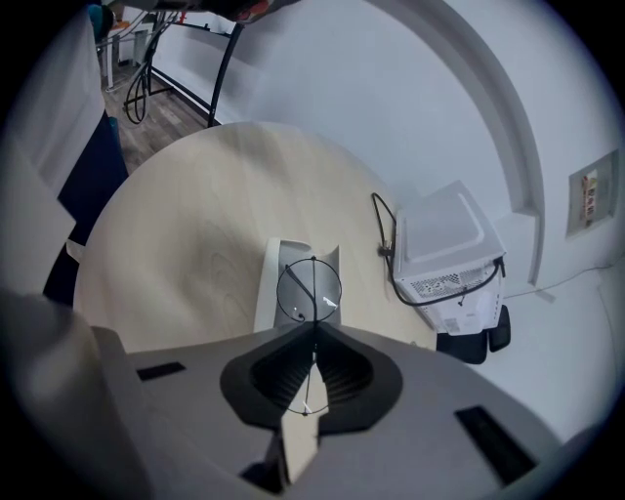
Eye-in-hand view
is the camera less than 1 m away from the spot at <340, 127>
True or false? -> true
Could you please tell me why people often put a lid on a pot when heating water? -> A lid keeps heat and steam in, so the water boils sooner and uses less energy.
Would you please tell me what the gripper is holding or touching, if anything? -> The gripper doesn't appear to be clearly holding anything, though a pale, curved object sits on the table just ahead of it.
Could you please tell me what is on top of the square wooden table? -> The table is actually round.
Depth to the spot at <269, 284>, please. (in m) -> 0.17
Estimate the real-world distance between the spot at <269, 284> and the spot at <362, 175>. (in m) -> 0.46
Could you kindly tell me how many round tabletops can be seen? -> Just one.
